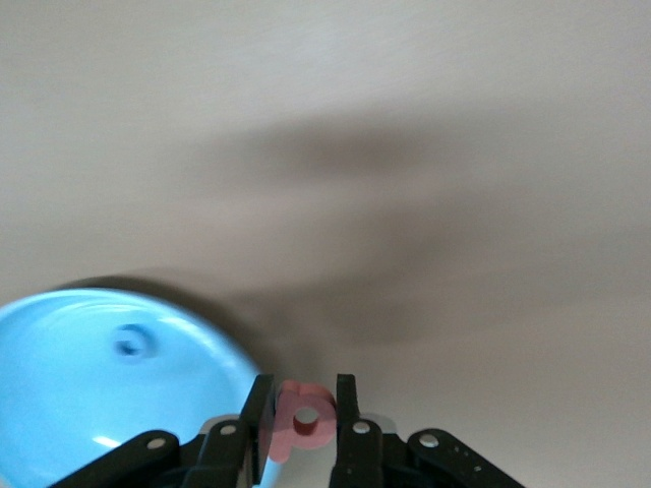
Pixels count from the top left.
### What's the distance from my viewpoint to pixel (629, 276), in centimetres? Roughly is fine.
About 22 cm.

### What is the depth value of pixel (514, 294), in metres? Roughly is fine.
0.23 m from the camera.

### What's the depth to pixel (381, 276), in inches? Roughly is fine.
It's about 9 in away.

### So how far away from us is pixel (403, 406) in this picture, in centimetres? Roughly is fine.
Looks like 26 cm.

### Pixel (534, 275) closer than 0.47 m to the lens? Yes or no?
yes

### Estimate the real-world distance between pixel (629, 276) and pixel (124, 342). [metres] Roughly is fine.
Roughly 0.30 m.

